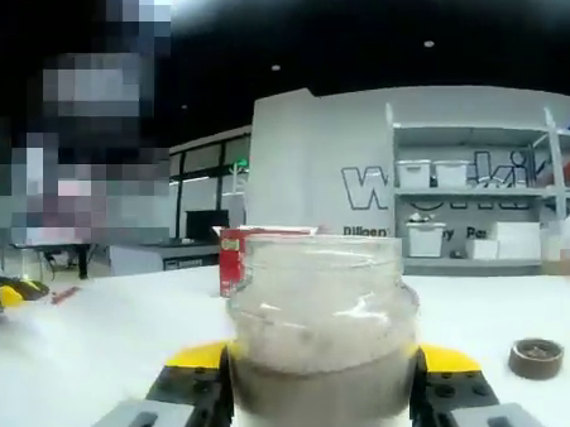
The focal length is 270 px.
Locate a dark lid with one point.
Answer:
[536,356]

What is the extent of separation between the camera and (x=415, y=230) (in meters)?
1.886

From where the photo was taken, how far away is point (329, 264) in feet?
0.250

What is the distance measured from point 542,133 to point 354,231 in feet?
7.112

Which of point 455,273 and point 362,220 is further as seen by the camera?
point 362,220

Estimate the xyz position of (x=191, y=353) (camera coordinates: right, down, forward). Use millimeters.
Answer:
(-41, 56, 95)

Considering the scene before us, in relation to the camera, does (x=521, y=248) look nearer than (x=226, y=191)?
Yes

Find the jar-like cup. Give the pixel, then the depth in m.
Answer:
[321, 331], 0.069 m

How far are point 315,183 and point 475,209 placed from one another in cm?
174.0

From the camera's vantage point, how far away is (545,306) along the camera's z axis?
1.152 ft

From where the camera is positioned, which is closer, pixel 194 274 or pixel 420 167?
pixel 194 274

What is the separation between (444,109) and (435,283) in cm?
238.9

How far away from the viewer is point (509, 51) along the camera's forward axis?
147.3cm

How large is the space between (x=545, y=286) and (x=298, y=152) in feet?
8.417

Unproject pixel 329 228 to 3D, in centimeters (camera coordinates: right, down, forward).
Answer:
(47.3, 15.7, 283.7)

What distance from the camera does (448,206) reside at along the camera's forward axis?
2.251 metres

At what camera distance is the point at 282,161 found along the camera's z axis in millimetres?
2904

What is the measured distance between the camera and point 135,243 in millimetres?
2441

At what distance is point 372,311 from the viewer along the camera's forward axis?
72 mm
